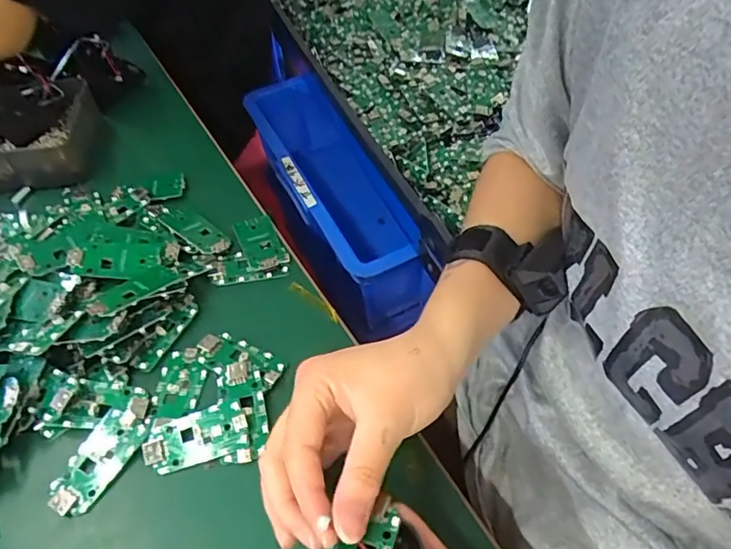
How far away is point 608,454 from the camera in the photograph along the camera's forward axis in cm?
32.1

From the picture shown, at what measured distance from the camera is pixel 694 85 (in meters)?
0.201

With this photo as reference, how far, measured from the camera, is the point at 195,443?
321mm

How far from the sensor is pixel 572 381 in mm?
351

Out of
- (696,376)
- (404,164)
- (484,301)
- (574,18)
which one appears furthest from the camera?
(404,164)

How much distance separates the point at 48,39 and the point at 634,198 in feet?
2.546

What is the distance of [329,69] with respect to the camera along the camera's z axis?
2.246 ft

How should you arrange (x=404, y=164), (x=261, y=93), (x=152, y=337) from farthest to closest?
(x=261, y=93) → (x=404, y=164) → (x=152, y=337)

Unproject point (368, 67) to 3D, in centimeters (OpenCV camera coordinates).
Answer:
(0.3, -25.9, 64.2)

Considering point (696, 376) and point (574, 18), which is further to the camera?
point (574, 18)

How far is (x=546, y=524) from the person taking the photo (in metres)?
0.366

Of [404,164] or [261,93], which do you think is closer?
[404,164]

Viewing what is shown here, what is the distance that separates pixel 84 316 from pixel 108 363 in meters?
0.036

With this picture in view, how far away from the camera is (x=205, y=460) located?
319 millimetres

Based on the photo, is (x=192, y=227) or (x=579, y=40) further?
(x=192, y=227)

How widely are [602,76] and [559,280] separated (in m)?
0.111

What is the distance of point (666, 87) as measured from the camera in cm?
21.1

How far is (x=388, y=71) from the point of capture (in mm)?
630

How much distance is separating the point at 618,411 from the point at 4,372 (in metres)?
0.391

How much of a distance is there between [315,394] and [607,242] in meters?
0.166

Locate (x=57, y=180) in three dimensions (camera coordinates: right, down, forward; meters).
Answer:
(-0.288, -0.088, 0.480)

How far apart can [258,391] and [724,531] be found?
280mm

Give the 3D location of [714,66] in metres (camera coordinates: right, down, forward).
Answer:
(0.131, -0.078, 0.192)
